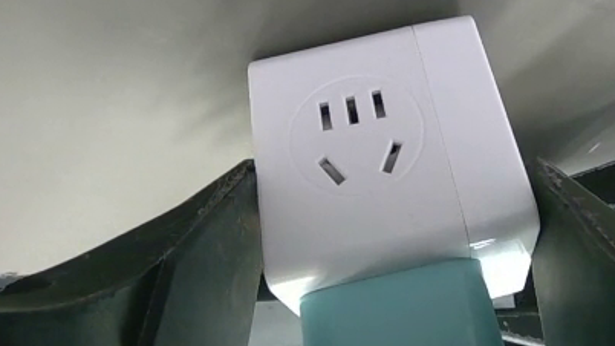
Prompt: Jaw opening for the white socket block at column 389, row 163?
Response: 5.6 cm

